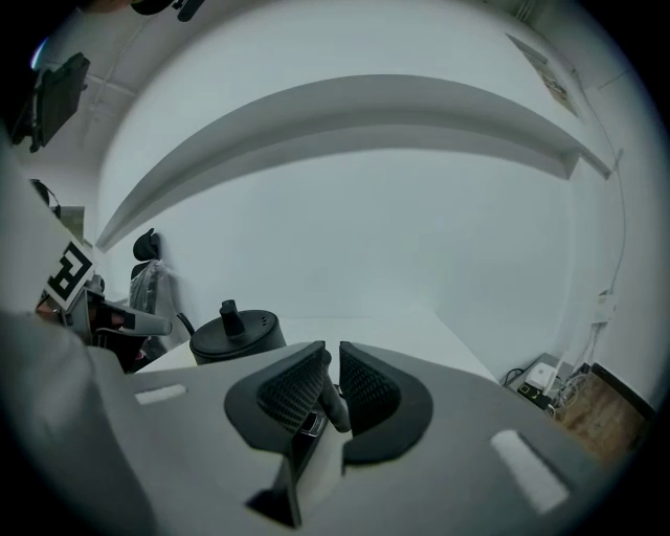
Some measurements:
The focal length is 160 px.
So how far away from us is the spot at 269,235 in this picture? Roughly is fine.
Answer: 54 cm.
Depth reading at the kettle at 238,333? Roughly is fine.
Answer: 14 cm.
Which of the spot at 470,194 and the spot at 216,148 is at the front, depth-wise?
Answer: The spot at 470,194.
